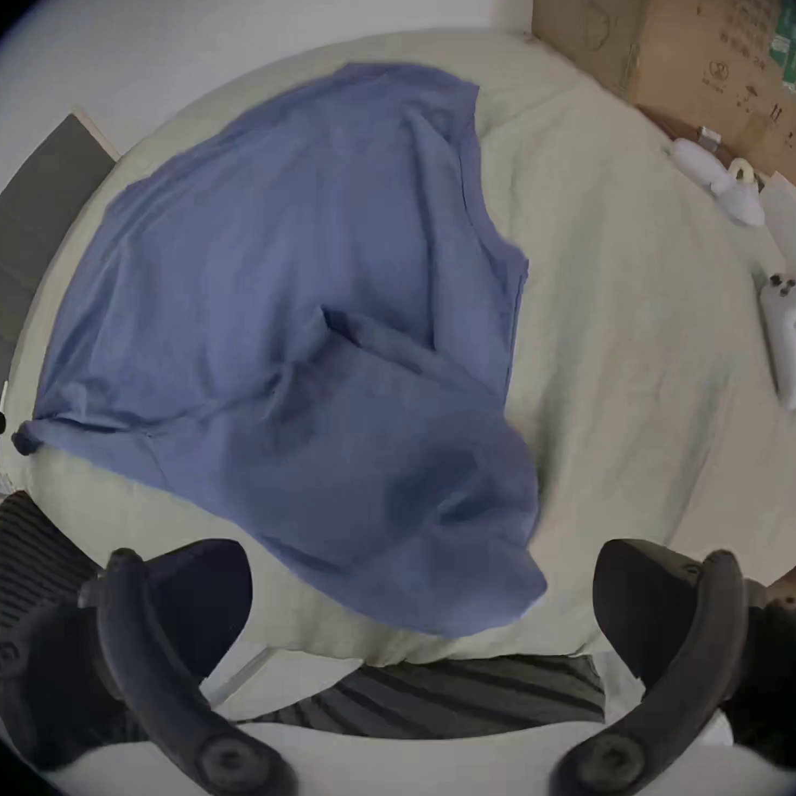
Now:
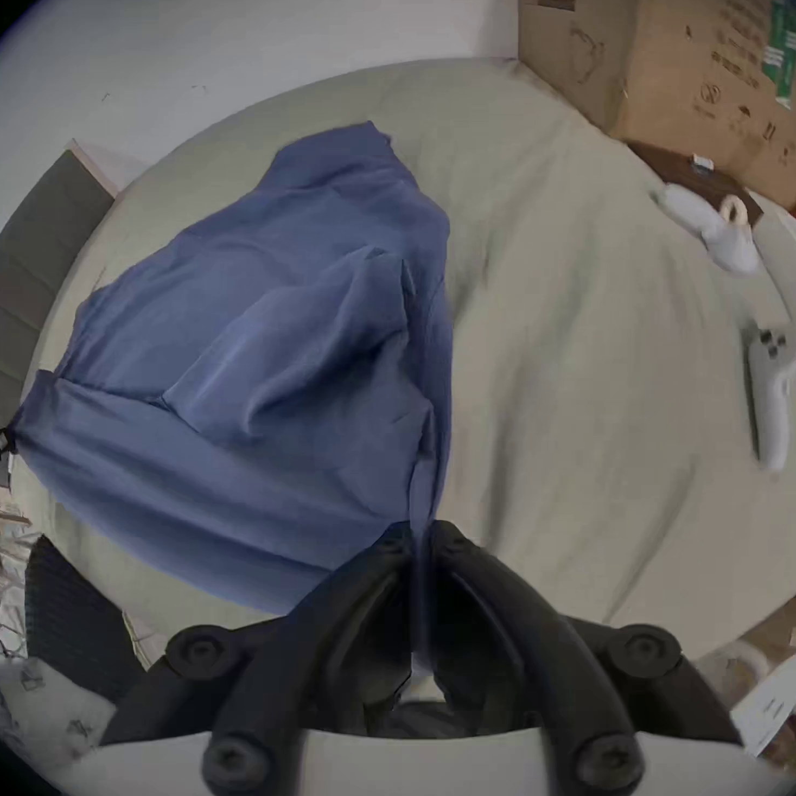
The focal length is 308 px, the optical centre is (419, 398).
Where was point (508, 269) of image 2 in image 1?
[531, 187]
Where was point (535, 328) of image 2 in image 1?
[562, 236]
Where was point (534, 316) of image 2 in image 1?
[560, 226]
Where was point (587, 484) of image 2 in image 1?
[626, 386]
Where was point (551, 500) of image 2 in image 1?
[591, 399]
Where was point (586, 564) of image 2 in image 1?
[632, 473]
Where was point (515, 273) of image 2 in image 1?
[539, 190]
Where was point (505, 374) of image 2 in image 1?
[536, 272]
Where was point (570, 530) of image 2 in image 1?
[613, 433]
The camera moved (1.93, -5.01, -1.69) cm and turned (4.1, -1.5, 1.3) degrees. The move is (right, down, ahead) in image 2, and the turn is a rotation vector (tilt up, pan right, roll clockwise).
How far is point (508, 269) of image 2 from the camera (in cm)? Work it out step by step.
In image 1: (531, 187)
Lens distortion: too large to triangulate
Depth: about 21.2 cm
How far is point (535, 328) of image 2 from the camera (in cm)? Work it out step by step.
In image 1: (562, 236)
Lens distortion: too large to triangulate
Depth: about 19.4 cm
